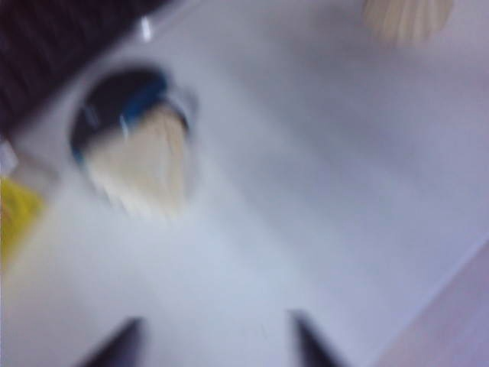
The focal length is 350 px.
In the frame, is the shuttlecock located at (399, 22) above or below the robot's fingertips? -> above
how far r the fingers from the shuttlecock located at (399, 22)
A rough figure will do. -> approximately 10 in
